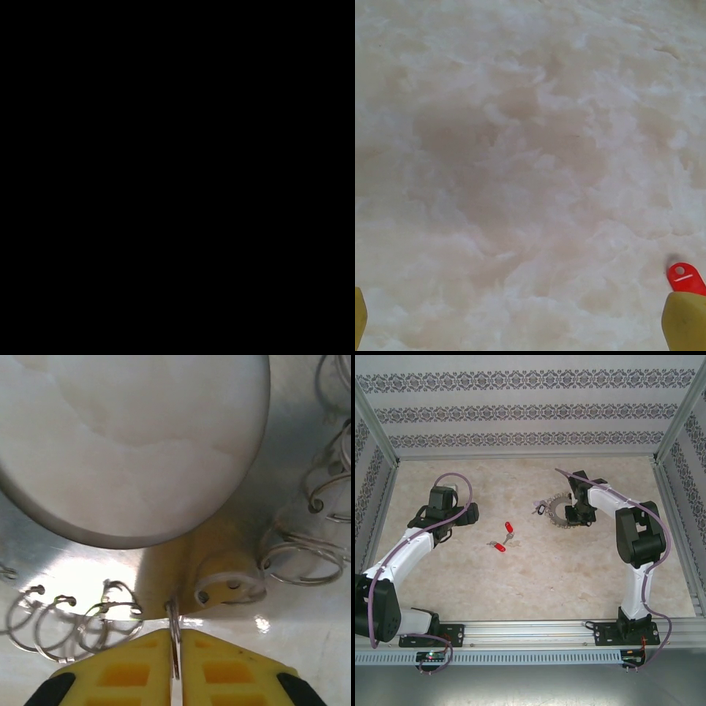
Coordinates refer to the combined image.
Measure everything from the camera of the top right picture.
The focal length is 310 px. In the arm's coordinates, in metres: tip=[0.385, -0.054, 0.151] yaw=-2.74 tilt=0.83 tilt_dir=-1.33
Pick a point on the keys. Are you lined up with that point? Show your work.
Keys: pixel (687, 278)
Going straight down, the gripper lands at: (480, 307)
Offset right in the image ≈ 0.158 m
Offset up in the image ≈ 0.021 m
Image right, in the arm's axes = (cos(yaw), sin(yaw)) = (cos(-2.74), sin(-2.74)) = (-0.920, -0.391)
Image up, in the arm's axes = (-sin(yaw), cos(yaw)) = (0.391, -0.920)
Move = offset right × image right + offset up × image up = 0.158 × (-0.920, -0.391) + 0.021 × (0.391, -0.920) = (-0.137, -0.081) m
Target = tip + move = (0.385, -0.054) + (-0.137, -0.081) = (0.248, -0.135) m
Length of the move = √((-0.137)² + (-0.081)²) = 0.159 m
Lined up (within 0.02 m)? 0.159 ≥ 0.02, so no
